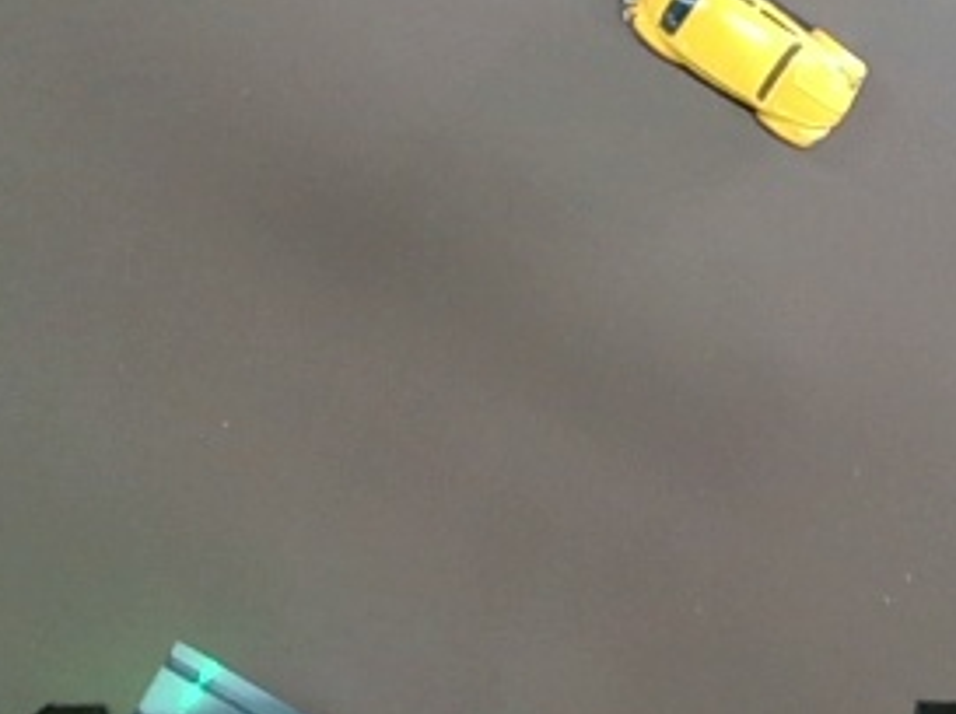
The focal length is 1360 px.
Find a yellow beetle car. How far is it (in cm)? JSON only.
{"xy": [688, 5], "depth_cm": 57.3}
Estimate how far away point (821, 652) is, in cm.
67.2
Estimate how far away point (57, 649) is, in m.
0.708
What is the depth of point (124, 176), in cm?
64.5
